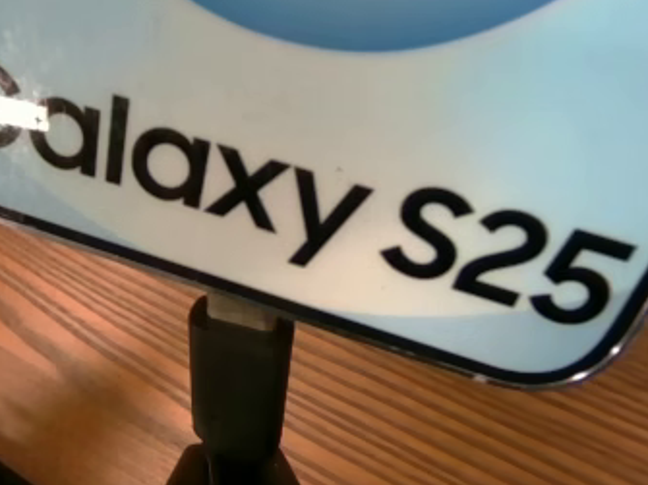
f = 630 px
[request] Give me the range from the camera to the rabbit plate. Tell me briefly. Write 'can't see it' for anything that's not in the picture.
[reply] can't see it
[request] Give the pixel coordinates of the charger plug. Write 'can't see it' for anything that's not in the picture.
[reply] (240, 362)
